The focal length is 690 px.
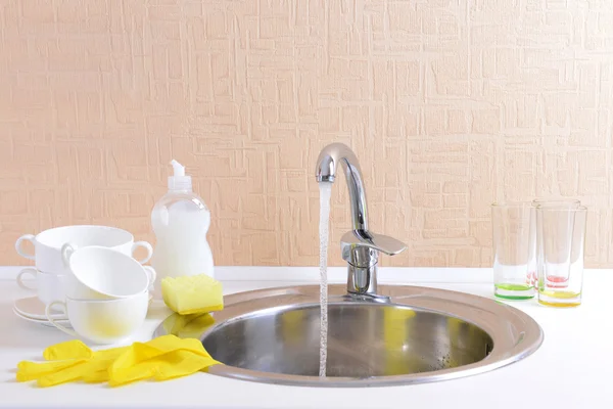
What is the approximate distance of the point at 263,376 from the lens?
34.0 inches

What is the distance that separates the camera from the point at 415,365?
4.00ft

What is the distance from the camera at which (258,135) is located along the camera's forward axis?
1.37 m

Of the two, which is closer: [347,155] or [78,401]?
[78,401]

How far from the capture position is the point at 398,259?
1.39 m

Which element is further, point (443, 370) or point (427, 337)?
point (427, 337)

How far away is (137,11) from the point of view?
4.48 ft

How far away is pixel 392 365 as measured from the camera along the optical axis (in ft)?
4.05

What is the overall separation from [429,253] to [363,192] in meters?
0.23

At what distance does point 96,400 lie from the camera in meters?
0.80

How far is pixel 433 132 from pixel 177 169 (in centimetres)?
50

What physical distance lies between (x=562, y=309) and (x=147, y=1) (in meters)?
0.96

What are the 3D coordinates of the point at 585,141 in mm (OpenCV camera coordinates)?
(538, -121, 1328)

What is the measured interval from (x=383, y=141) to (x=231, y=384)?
2.16ft

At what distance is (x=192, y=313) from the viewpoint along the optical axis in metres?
1.12

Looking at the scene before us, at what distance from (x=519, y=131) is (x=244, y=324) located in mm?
641

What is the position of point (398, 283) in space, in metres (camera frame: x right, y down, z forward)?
(0.18, 0.16, 1.37)

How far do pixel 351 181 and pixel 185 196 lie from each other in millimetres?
303

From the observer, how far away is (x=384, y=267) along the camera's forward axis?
139 cm

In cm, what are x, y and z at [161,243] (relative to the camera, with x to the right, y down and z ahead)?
(-26, 7, 123)
